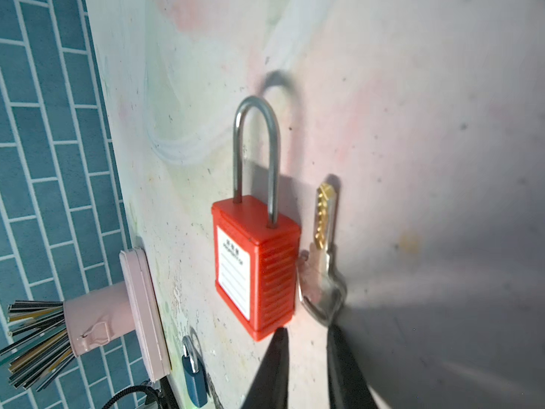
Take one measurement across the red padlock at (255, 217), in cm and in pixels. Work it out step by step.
Real span ≈ 8.9 cm
Edges: (249, 96), (261, 338)
Span in the image = √((261 − 249)² + (338 − 96)²) = 242 px
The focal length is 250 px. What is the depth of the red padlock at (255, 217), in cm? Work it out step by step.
Depth = focal length × real span ÷ span in the image = 250 × 8.9 ÷ 242 = 9.2 cm
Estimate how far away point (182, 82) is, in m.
0.167
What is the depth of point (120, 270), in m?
0.595
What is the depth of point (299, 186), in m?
0.096
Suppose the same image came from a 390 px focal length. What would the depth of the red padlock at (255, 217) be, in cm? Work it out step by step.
Depth = focal length × real span ÷ span in the image = 390 × 8.9 ÷ 242 = 14.3 cm
